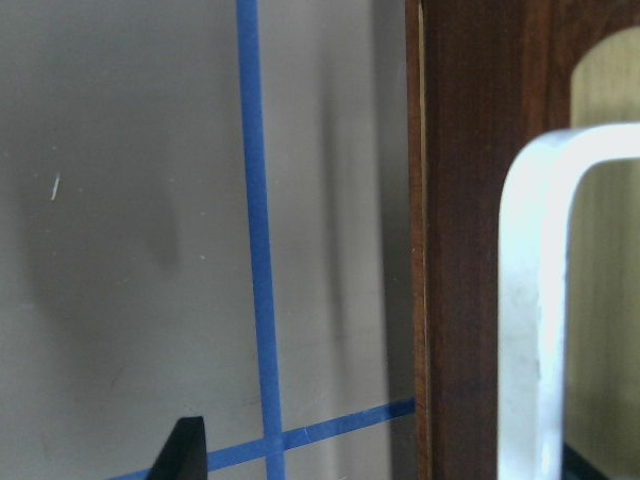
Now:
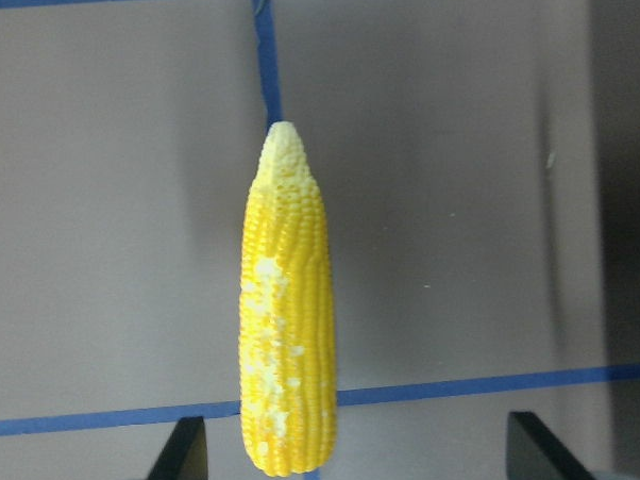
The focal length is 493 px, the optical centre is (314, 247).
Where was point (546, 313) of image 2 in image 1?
[74, 405]
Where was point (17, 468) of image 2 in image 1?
out of view
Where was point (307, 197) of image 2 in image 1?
out of view
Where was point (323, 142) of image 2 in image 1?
out of view
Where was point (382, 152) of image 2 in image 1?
out of view
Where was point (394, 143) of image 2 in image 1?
out of view
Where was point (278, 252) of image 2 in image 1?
out of view
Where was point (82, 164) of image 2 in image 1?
out of view
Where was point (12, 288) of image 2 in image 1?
out of view
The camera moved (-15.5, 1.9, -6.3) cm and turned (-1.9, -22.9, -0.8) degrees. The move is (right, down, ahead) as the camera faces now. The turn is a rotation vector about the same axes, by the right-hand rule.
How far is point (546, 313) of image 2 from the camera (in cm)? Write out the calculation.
Match in image 1: (74, 405)
Lens distortion: small
Without the rotation = (74, 405) rotated by (1.9, 22.9, 0.8) degrees = (287, 371)
Shift in x = 287 − 546 = -259 px
Pixels from centre = 287 − 314 = -27 px
Depth = (focal length × move right − pixels from centre × move ahead) / shift = (493 × (-15.5) − (-27) × (-6.3)) / (-259) = (-7641.5 − 170.1) / (-259) = -7811.6 / (-259) = 30.2 cm
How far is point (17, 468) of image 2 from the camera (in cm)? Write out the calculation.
Match in image 1: out of view, so can't triangulate
Estimated depth ≈ 30.1 cm
